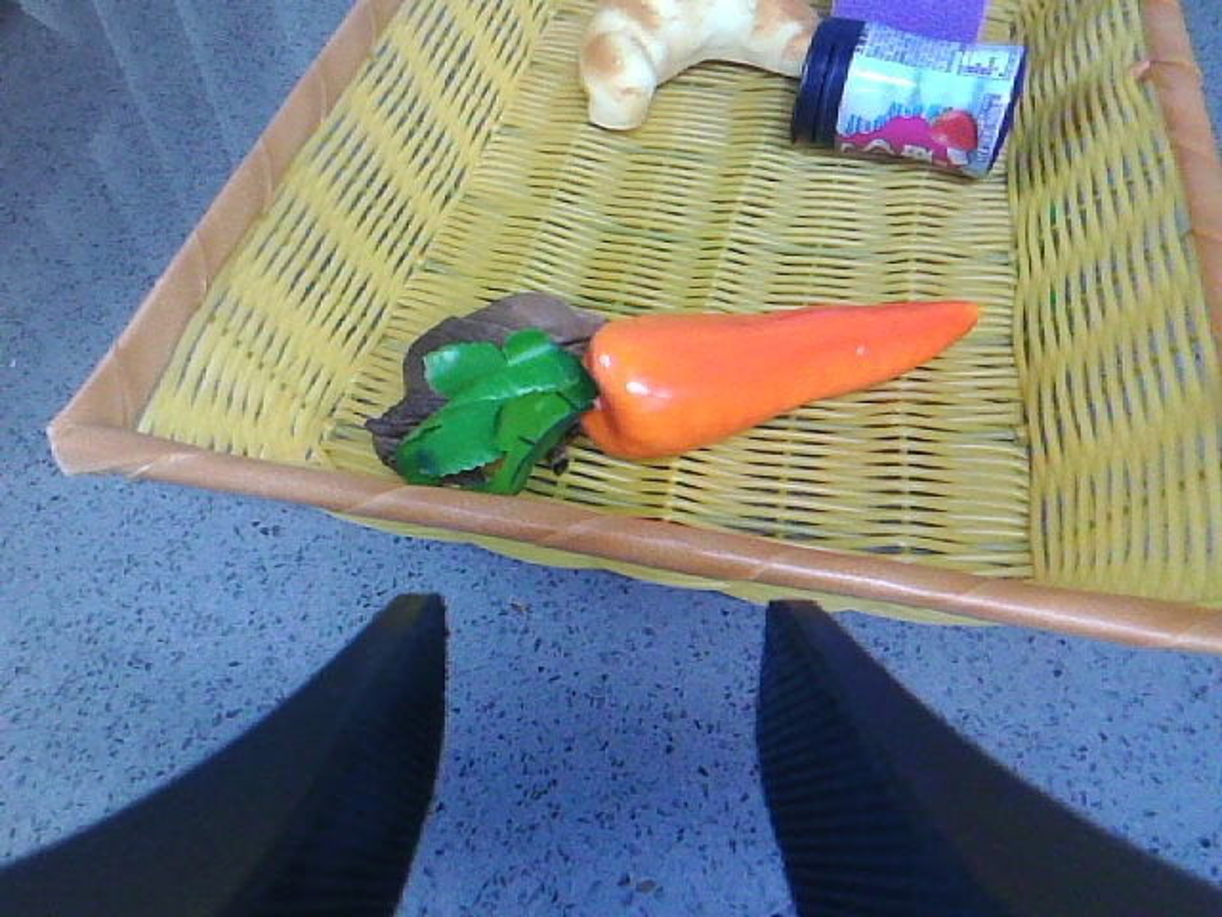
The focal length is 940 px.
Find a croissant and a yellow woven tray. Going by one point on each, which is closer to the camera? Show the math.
Croissant: at (638, 42), depth ≈ 38.4 cm
Yellow woven tray: at (1033, 478), depth ≈ 28.2 cm
Comparison: 28.2 < 38.4
Answer: yellow woven tray
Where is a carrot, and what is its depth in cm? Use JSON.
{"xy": [684, 383], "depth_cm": 26.5}
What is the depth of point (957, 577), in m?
0.199
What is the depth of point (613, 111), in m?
0.384
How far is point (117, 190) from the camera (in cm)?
39.3
